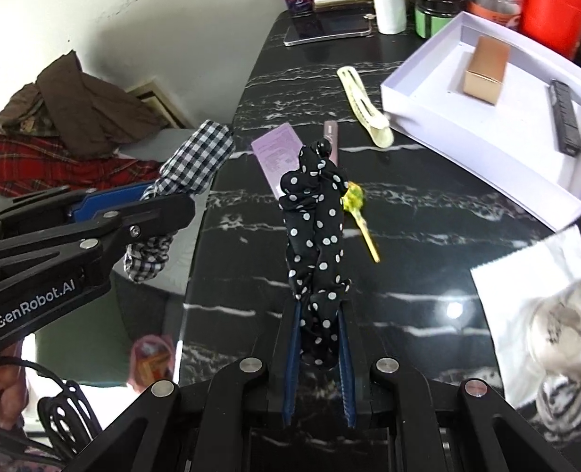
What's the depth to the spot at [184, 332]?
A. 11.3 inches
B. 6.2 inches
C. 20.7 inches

A.

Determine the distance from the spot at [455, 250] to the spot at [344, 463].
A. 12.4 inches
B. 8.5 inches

B.

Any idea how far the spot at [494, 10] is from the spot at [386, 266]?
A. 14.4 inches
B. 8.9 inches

A.

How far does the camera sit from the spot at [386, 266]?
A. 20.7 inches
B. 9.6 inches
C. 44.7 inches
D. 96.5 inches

B.

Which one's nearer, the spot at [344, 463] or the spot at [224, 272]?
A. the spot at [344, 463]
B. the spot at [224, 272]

A.

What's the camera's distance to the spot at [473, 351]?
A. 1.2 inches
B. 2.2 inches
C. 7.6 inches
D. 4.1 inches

C.

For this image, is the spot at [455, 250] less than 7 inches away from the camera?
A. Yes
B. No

B.

